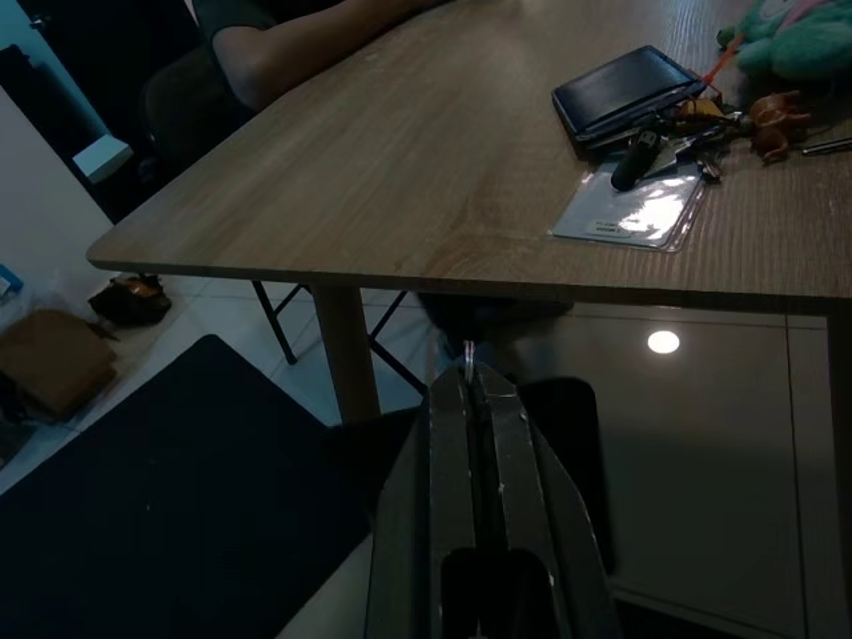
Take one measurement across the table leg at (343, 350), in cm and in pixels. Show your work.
Physical size ≈ 4.6 cm
Endpoints: (326, 355), (368, 345)
Apparent size = √((368 − 326)² + (355 − 345)²) = 43 px
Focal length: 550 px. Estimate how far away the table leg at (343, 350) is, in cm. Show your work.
Depth = focal length × physical size ÷ apparent size = 550 × 4.6 ÷ 43 = 58.8 cm
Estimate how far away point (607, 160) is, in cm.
29.2
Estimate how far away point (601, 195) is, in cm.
27.0
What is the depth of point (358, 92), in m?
0.528
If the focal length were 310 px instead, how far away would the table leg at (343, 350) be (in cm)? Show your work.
Depth = focal length × physical size ÷ apparent size = 310 × 4.6 ÷ 43 = 33.2 cm
